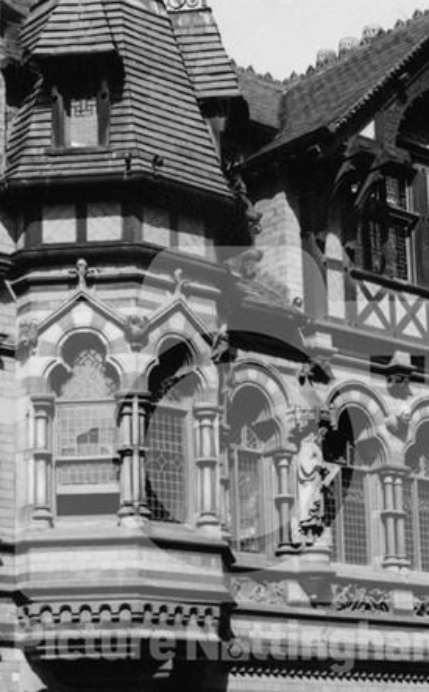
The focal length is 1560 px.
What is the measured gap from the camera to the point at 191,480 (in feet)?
61.8

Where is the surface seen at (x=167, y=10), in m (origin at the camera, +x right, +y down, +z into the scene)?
(-0.63, -4.50, 21.38)

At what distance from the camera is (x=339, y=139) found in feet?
70.4

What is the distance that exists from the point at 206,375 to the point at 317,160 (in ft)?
13.2

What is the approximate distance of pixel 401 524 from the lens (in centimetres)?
2149

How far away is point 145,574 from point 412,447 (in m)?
6.07

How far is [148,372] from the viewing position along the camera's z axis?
18.4 m

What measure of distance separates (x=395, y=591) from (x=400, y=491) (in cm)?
141

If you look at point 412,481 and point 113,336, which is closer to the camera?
point 113,336

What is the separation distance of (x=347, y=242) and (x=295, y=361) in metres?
2.19

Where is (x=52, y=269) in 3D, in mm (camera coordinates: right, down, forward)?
(-1923, -901, 18639)

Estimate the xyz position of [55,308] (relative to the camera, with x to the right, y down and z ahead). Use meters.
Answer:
(-1.88, -0.44, 18.54)

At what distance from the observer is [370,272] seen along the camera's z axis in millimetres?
22124

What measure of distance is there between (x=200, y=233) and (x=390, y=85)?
4.51 m

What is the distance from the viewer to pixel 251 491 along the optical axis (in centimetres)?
2027

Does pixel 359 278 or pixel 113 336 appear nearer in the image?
pixel 113 336

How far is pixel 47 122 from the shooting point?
1918 cm

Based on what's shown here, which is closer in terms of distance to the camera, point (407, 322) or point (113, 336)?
point (113, 336)

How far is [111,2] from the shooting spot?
2002cm

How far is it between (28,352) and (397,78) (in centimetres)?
730

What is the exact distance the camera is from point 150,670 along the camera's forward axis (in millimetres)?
17539
